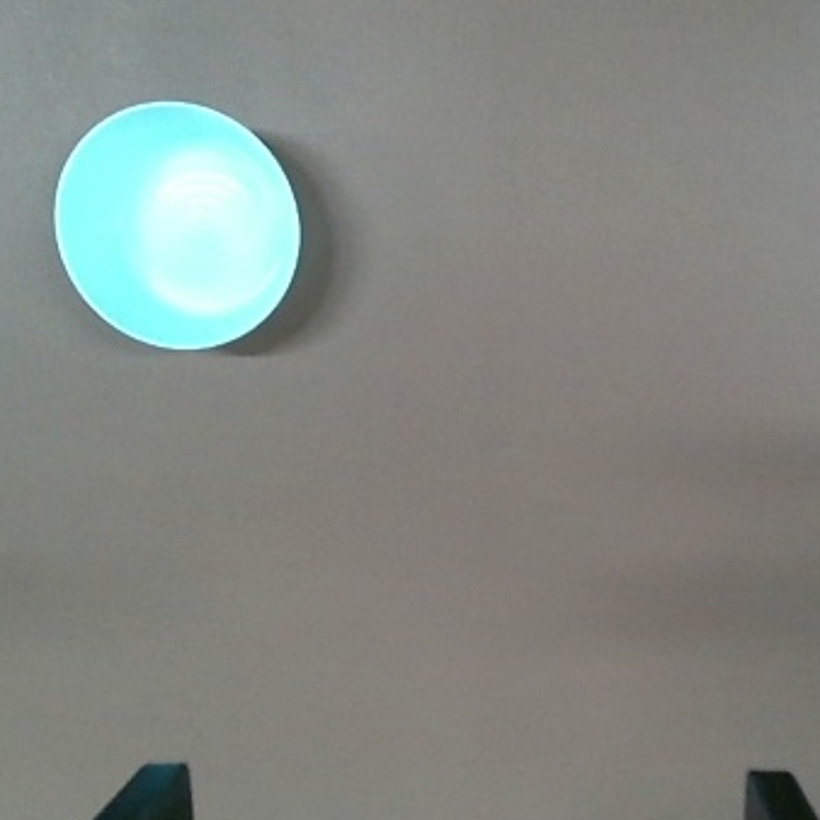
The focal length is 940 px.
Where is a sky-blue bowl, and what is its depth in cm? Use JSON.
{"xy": [175, 205], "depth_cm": 49.5}
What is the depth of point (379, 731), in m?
0.56
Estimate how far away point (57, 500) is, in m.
0.53
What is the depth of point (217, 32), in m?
0.48
